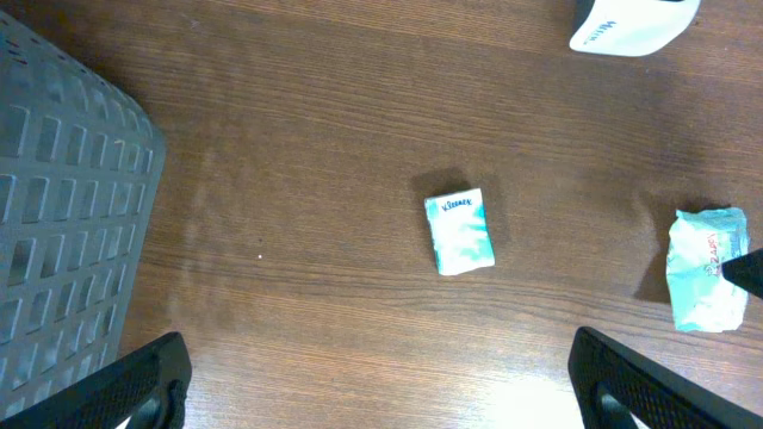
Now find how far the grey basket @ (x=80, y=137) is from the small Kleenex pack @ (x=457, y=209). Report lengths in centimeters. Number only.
29.0
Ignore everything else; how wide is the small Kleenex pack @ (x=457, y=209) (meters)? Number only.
0.050
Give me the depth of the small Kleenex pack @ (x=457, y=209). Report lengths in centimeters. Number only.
36.1
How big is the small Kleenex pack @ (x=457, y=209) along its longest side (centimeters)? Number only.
7.3
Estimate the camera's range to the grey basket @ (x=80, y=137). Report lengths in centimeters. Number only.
24.5
